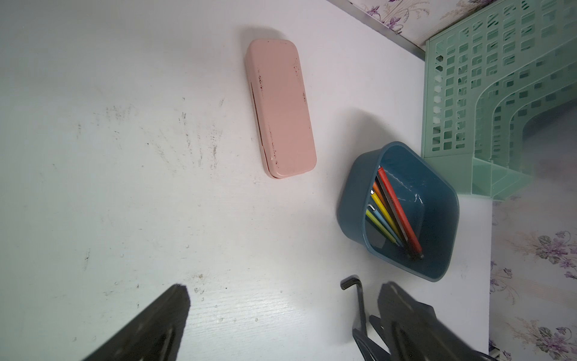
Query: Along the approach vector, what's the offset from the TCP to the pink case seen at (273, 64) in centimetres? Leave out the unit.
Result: 22.4
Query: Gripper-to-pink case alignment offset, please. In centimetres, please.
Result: 1.4 to the left and 9.2 up
